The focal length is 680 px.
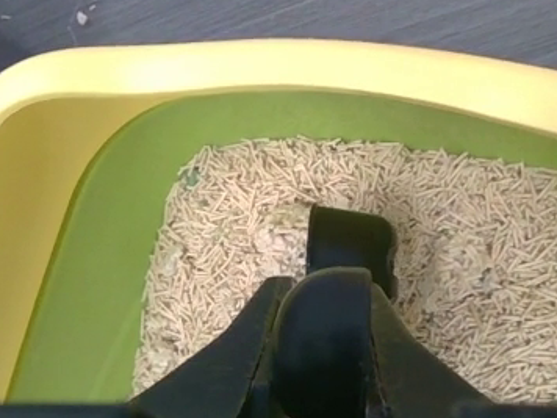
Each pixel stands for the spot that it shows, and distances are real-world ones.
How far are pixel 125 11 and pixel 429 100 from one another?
0.290 m

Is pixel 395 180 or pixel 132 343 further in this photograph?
pixel 132 343

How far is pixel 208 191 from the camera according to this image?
0.995 feet

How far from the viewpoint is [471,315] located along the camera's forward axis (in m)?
0.251

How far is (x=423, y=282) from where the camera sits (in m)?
0.261

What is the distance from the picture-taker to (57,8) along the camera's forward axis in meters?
0.425

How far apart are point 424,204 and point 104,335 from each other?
5.83 inches

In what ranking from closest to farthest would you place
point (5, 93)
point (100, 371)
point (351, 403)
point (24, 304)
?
point (351, 403), point (5, 93), point (24, 304), point (100, 371)

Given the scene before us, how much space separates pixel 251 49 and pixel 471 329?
0.139 metres

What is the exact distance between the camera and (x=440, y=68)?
0.154 meters

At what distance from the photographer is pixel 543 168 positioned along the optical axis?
245 millimetres

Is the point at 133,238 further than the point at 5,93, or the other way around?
the point at 133,238

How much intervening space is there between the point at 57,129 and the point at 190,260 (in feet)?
0.350

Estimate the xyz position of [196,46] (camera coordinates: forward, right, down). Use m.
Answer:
(0.185, -0.022, -0.044)

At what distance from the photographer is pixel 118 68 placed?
7.42 inches

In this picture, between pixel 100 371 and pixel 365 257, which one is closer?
pixel 365 257

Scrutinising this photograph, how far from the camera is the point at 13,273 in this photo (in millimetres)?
235

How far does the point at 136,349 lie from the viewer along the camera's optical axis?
309 millimetres

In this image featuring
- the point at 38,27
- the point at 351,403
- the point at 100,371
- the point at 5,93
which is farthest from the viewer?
the point at 38,27

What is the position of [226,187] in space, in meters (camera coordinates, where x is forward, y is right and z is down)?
(0.300, -0.022, -0.010)

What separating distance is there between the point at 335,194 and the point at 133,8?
0.639ft

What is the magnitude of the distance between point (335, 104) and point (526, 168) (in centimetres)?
7.6

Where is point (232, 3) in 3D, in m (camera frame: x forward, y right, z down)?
(0.370, -0.024, -0.111)
